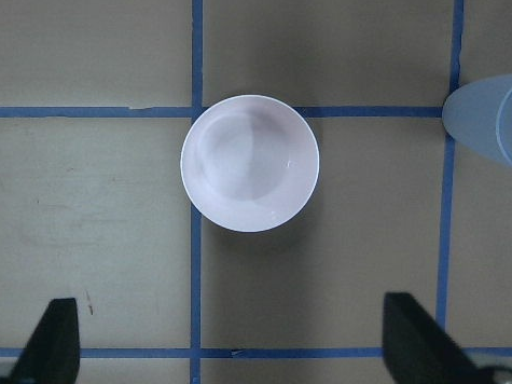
Gripper needs to go left or right to reach the blue cup? -> Right.
depth of the blue cup
Answer in centimeters. -> Approx. 37.8 centimeters.
